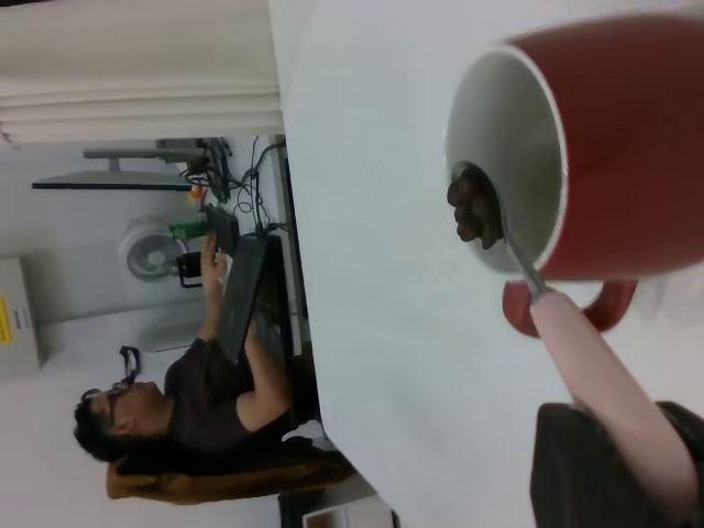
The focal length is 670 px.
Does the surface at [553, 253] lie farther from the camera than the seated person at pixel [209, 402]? no
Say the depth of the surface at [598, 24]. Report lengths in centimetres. around 21.1 cm
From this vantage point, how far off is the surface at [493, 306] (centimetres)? around 41.0 cm
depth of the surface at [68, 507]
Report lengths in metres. around 2.728 m
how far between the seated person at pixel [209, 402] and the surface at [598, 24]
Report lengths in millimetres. around 1822 mm
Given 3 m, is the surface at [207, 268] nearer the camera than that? yes
